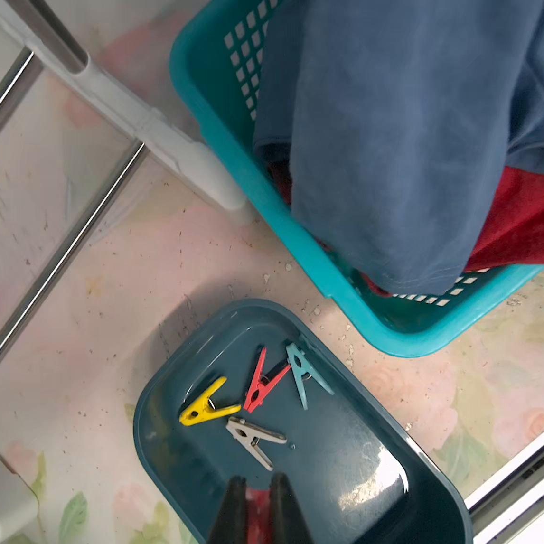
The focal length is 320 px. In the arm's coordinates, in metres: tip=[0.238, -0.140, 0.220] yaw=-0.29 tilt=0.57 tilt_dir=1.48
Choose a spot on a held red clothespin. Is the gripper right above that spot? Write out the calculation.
Held red clothespin: at (259, 515)
Where the gripper would land: (287, 377)
Offset right in the picture ≈ 0.002 m
Offset up in the picture ≈ -0.004 m
Picture right, in the arm's axes = (cos(yaw), sin(yaw)) = (cos(-0.29), sin(-0.29)) = (0.958, -0.286)
Picture up, in the arm's axes = (-sin(yaw), cos(yaw)) = (0.286, 0.958)
Move = offset right * picture right + offset up * picture up = 0.002 * (0.958, -0.286) + (-0.004) * (0.286, 0.958) = (0.001, -0.004) m
Target = tip + move = (0.238, -0.140) + (0.001, -0.004) = (0.239, -0.144) m
Distance to move = sqrt(0.001^2 + (-0.004)^2) = 0.004 m
Lined up (within 0.02 m)? 0.004 < 0.02, so yes
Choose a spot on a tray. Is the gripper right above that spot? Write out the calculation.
Tray: at (355, 466)
Where the gripper would land: (287, 377)
Offset right in the picture ≈ 0.060 m
Offset up in the picture ≈ -0.072 m
Picture right, in the arm's axes = (cos(yaw), sin(yaw)) = (cos(-0.29), sin(-0.29)) = (0.958, -0.286)
Picture up, in the arm's axes = (-sin(yaw), cos(yaw)) = (0.286, 0.958)
Move = offset right * picture right + offset up * picture up = 0.060 * (0.958, -0.286) + (-0.072) * (0.286, 0.958) = (0.037, -0.086) m
Target = tip + move = (0.238, -0.140) + (0.037, -0.086) = (0.275, -0.226) m
Distance to move = sqrt(0.037^2 + (-0.086)^2) = 0.094 m
Lined up (within 0.02 m)? 0.094 >= 0.02, so no
